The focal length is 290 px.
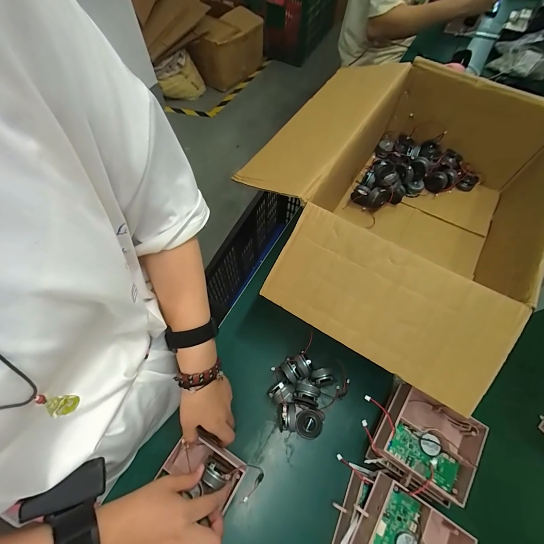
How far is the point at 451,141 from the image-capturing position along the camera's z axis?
2.072ft

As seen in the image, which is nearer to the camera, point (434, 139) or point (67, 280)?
point (67, 280)

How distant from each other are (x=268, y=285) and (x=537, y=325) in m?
0.448

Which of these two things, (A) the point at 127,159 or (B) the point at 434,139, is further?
(B) the point at 434,139

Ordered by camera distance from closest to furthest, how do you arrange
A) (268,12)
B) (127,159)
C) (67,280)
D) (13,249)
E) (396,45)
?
1. (13,249)
2. (67,280)
3. (127,159)
4. (396,45)
5. (268,12)

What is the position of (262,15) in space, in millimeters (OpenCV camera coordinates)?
(-66, -1773, 2005)

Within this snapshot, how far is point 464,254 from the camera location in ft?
1.925

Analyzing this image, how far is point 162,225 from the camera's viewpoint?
1.027ft

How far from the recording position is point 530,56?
709 mm

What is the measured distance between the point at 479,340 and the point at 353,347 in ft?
0.459

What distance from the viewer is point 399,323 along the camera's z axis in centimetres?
36.1

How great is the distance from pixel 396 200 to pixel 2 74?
0.612m

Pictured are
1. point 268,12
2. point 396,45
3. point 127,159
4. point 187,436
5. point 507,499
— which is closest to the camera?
point 127,159

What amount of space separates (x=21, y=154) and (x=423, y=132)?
0.705 meters

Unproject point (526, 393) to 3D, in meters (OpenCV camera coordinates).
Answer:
(0.419, 0.199, 0.476)

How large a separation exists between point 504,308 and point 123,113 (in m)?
0.418

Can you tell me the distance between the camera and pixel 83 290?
0.629 ft

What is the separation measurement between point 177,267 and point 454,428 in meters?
0.428

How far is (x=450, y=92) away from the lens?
0.548 meters

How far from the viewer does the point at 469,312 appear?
33.8 centimetres

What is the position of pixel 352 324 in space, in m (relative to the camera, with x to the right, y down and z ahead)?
(0.103, 0.067, 0.373)

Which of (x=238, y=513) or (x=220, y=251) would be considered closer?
(x=238, y=513)

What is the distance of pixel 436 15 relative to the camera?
0.738 meters
